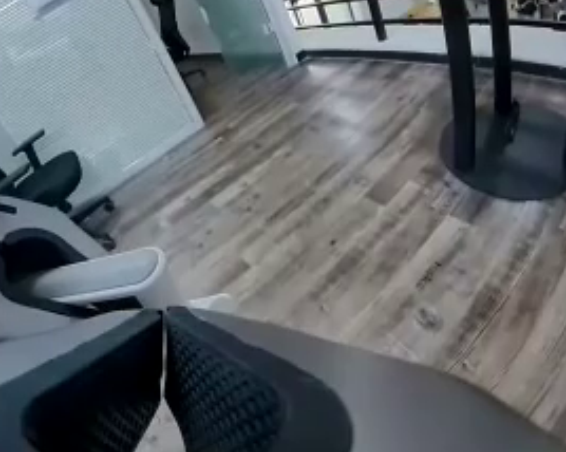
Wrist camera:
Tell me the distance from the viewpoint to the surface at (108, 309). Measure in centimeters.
Approximately 16.4 centimeters.

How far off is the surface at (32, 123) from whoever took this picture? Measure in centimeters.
The camera is 141.0 centimeters from the surface at (32, 123).

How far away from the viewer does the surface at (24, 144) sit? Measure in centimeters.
134.3 centimeters, roughly.

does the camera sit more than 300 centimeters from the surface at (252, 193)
No

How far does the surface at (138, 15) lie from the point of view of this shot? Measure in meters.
Roughly 1.532 meters from the viewpoint.

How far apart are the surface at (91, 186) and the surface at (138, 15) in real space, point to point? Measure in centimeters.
Best guess: 117.7 centimeters.

